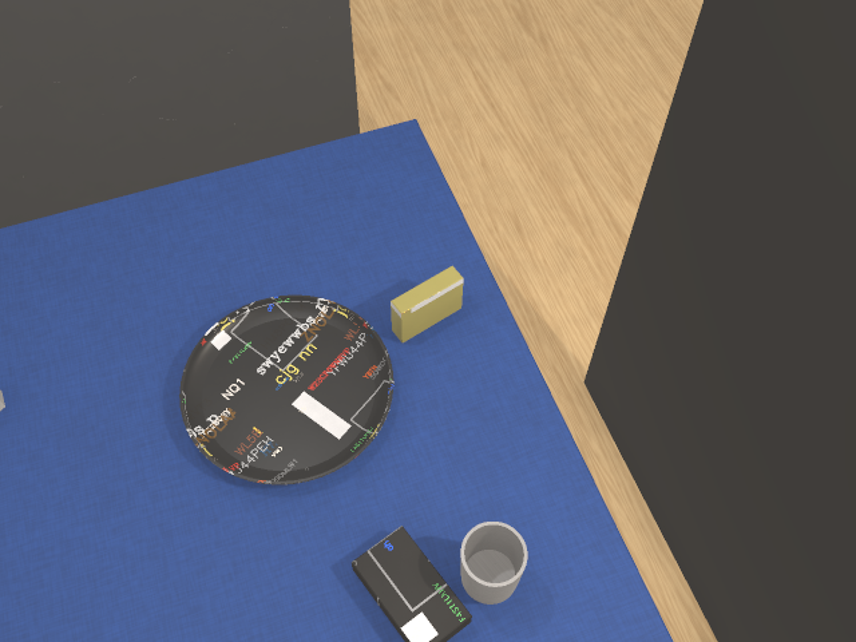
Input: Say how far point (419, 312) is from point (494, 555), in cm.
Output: 20
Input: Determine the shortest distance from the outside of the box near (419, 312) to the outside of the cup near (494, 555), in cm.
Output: 18
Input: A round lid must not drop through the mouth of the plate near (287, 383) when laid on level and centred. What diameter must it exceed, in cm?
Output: 16
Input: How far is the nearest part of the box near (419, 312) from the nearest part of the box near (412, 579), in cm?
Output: 16
